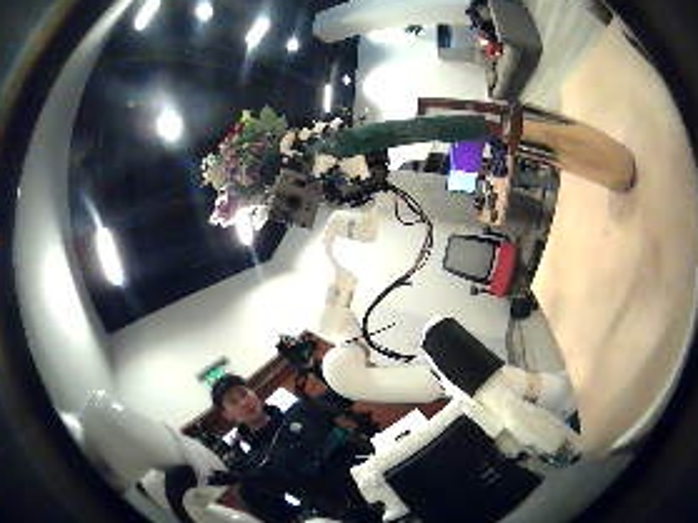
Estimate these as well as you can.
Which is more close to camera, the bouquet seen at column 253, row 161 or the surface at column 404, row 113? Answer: the bouquet seen at column 253, row 161
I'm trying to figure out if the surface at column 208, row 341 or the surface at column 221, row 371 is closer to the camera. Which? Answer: the surface at column 221, row 371
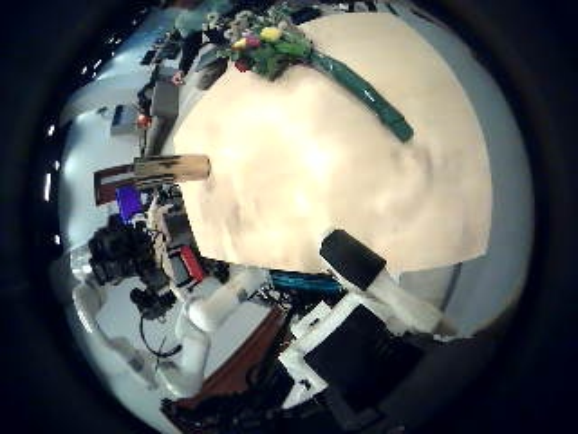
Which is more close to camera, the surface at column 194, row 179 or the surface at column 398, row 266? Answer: the surface at column 398, row 266
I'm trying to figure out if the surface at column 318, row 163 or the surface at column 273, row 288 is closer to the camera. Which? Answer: the surface at column 318, row 163
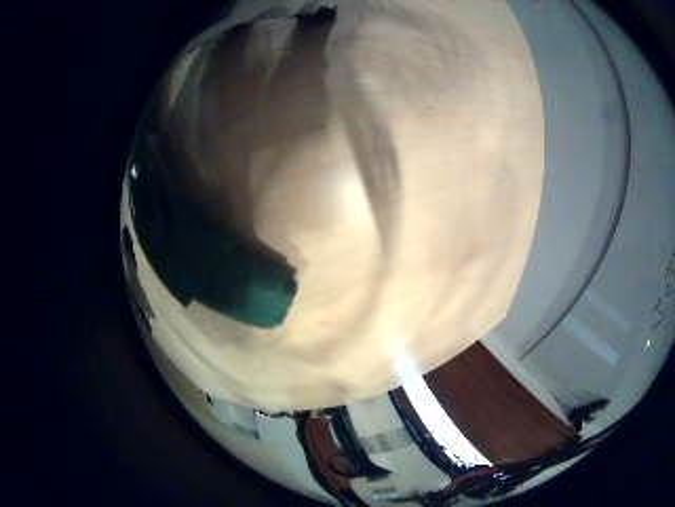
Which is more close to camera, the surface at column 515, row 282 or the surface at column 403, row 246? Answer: the surface at column 403, row 246
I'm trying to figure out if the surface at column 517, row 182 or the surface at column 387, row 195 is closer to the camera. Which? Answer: the surface at column 387, row 195
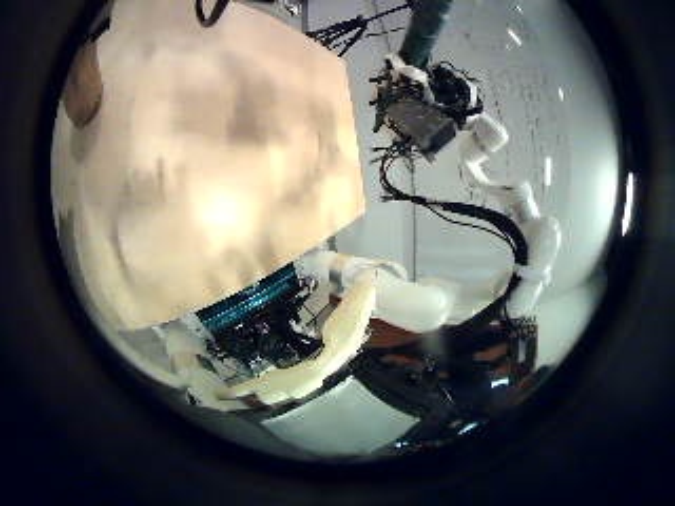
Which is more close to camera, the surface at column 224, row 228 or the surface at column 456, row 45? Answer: the surface at column 224, row 228
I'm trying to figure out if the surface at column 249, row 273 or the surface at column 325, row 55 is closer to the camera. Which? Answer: the surface at column 249, row 273
